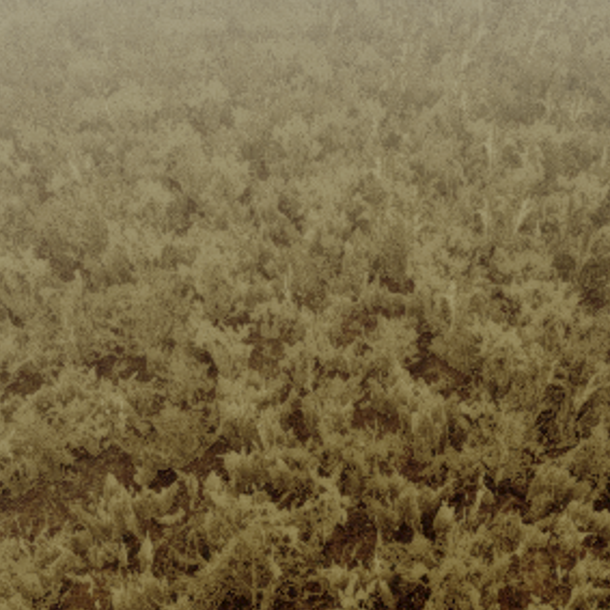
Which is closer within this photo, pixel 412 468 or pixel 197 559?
pixel 197 559

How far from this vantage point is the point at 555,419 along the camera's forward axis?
16.2 feet

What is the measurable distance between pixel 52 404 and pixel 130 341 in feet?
2.35

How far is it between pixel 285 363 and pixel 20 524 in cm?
200

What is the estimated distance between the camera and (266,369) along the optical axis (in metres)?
5.54

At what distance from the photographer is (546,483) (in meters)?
4.38

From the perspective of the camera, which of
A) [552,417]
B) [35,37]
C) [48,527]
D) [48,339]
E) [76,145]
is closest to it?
[48,527]

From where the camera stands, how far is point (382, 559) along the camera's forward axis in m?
3.87

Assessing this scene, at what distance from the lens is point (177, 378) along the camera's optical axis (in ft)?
16.8

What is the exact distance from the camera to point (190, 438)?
4.71 meters

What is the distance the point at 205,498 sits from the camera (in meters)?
4.60

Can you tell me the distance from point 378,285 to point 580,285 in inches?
72.4

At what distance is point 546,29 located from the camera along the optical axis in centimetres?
1096

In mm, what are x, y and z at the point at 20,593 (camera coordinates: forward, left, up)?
(3849, 1471, -1548)

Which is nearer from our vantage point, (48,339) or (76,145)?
(48,339)

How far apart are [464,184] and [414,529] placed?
14.7 feet

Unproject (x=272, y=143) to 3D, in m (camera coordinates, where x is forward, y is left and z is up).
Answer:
(8.23, 0.30, 1.81)

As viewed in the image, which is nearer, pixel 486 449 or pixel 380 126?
pixel 486 449

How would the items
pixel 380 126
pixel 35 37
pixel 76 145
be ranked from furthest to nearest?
pixel 35 37, pixel 380 126, pixel 76 145

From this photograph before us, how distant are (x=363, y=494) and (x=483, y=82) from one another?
646cm

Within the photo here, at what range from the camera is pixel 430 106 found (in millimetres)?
8919

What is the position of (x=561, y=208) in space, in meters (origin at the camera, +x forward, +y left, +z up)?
(6.22, -2.41, 0.90)

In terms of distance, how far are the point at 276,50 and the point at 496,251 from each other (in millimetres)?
4574
